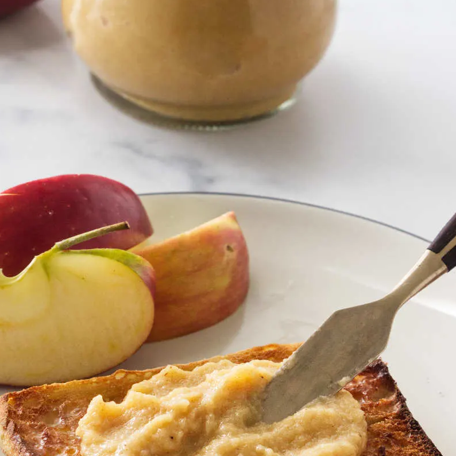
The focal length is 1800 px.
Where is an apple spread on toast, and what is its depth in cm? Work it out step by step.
Location: (215, 444)
Edge pixels: (81, 448), (364, 438)
Size in pixels = sqrt((364 - 81)^2 + (448 - 438)^2) = 283 px
Real size ≈ 6.8 cm
Depth = focal length * real size / size in pixels = 1800 * 6.8 / 283 = 43.3 cm
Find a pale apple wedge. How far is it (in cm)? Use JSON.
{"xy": [27, 316], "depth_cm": 46.7}
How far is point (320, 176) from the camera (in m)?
0.580
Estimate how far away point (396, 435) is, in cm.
44.2
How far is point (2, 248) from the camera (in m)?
0.481
